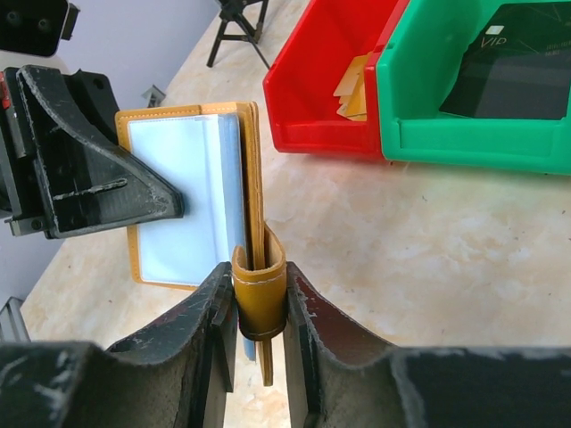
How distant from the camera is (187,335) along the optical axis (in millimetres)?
77

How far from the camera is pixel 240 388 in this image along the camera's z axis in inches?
11.83

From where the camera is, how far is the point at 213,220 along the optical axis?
0.199m

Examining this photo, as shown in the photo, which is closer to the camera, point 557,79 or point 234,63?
point 557,79

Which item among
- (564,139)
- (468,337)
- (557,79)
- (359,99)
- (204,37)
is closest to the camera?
(564,139)

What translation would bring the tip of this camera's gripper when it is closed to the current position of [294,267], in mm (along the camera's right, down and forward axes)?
(14, -3, -16)

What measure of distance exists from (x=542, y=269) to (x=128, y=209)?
23.4 cm

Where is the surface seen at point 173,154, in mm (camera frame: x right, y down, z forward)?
(-59, -31, 201)

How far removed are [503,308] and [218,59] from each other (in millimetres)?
574

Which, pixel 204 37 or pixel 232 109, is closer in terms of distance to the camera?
pixel 232 109

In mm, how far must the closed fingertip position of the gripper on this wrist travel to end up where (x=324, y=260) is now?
171

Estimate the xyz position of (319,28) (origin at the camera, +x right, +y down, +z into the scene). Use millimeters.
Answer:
(33, -180, 377)

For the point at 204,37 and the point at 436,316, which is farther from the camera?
the point at 204,37

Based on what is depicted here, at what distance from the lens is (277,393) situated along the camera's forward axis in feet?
0.918

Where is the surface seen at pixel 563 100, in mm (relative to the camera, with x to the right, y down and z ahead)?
(179, -73, 255)

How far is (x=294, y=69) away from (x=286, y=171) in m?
0.099

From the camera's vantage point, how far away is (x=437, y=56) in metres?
0.299

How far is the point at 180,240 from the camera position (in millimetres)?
208

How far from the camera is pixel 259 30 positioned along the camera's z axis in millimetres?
568

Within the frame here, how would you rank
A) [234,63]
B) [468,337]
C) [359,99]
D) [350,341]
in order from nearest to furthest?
[350,341] → [468,337] → [359,99] → [234,63]

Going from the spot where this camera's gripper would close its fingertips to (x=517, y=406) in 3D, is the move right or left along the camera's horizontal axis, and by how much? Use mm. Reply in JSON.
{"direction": "right", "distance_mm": 30}

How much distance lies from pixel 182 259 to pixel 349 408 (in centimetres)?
17.3

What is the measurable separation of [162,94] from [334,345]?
0.719 metres

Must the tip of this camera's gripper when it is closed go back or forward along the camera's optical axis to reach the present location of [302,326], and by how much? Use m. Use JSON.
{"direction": "back", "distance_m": 0.063}

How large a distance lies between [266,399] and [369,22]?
36.3 centimetres

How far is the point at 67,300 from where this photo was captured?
0.545 m

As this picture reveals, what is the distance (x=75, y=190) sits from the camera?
0.720 ft
